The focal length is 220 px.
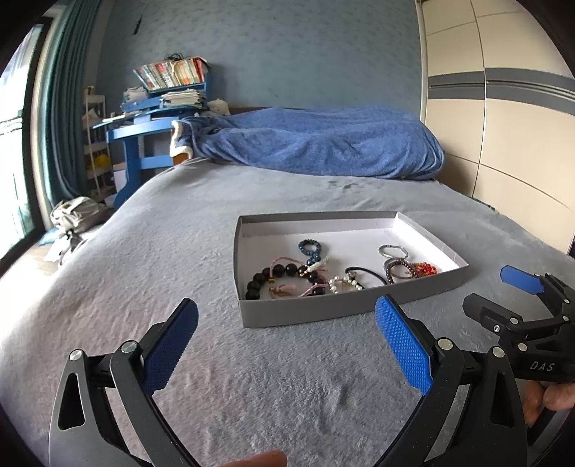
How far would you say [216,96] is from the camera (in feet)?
4.78

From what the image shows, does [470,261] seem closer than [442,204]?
Yes

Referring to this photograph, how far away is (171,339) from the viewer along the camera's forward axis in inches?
3.02

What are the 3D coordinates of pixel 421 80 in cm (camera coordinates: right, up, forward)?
(130.3, 153.3, 144.6)

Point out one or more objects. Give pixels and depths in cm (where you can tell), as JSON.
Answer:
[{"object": "rumpled blue blanket", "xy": [323, 143], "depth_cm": 95.7}, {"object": "dark blue bead bracelet", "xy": [311, 248]}, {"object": "shallow grey box", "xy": [323, 310], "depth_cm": 19.1}, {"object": "pearl bracelet", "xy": [343, 280]}, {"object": "black bead bracelet", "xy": [282, 270]}]

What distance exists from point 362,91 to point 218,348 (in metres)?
2.04

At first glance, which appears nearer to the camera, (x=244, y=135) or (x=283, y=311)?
(x=283, y=311)

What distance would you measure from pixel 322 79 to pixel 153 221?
175.4 centimetres

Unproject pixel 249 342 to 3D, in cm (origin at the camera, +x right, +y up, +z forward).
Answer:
(-3.3, -9.1, 17.6)

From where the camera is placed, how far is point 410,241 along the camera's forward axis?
34.8cm

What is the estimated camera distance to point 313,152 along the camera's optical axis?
0.95 meters

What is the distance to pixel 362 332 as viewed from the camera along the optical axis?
0.612 feet

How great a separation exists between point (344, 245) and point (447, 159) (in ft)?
5.80

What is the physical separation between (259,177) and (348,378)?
2.288 ft

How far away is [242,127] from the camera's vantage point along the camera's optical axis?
3.781 ft

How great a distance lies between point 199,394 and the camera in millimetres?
123

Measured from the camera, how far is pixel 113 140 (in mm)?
1147

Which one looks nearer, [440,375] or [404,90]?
[440,375]
